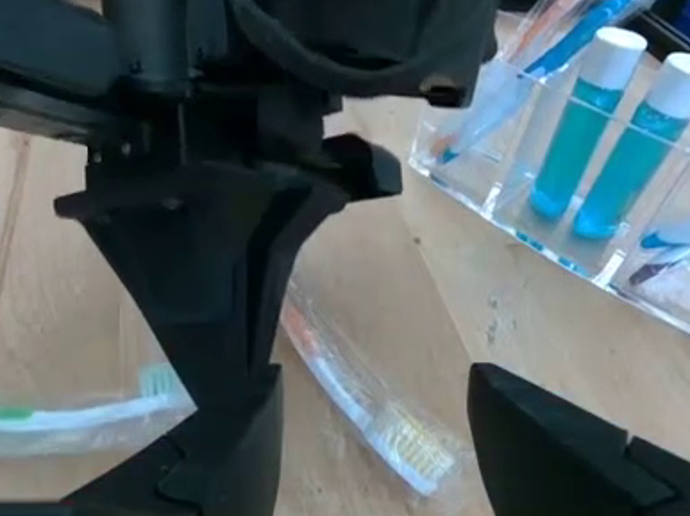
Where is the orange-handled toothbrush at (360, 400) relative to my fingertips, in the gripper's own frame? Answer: right by 5 millimeters / down by 62 millimeters / forward by 96 millimeters
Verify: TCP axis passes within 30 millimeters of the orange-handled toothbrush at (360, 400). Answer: no
